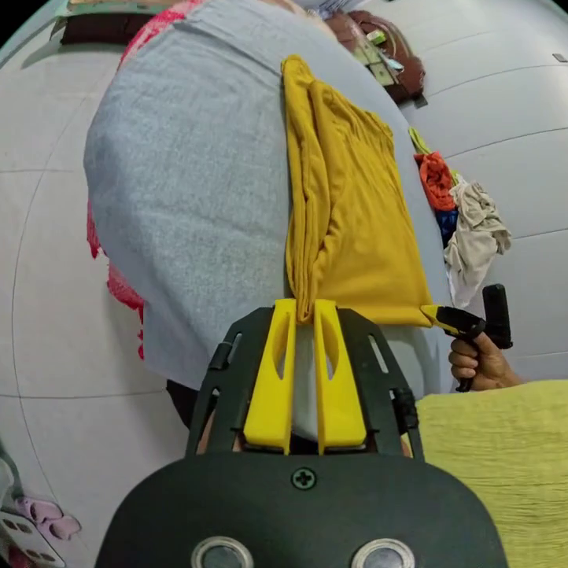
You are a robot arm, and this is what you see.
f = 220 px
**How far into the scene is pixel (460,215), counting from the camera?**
Along the camera's viewing axis, pixel (460,215) is 74.0cm out.

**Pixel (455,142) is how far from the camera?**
Pixel (455,142) is at a depth of 102.0cm.

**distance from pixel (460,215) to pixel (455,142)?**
In the real scene, pixel (460,215) and pixel (455,142) are separated by 78.9cm, point to point.

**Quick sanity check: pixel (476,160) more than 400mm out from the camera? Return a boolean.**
True

